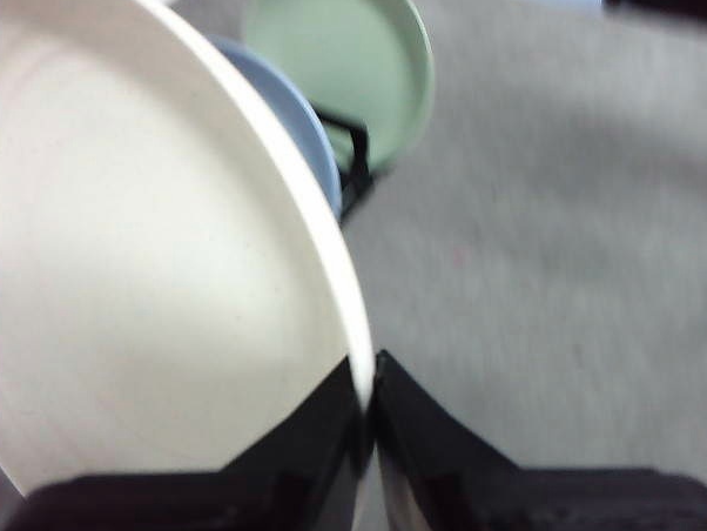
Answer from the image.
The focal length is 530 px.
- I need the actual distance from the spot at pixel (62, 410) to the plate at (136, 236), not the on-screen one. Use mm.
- Around 74 millimeters.
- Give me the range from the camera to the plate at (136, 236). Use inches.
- Around 6.2 inches.
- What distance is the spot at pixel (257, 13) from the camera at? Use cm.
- Around 51.0 centimeters.
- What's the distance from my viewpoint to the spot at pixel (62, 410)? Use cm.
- Around 18.6 centimeters.
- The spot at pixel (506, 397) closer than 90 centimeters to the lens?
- Yep.
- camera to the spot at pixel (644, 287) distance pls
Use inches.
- Around 18.3 inches.
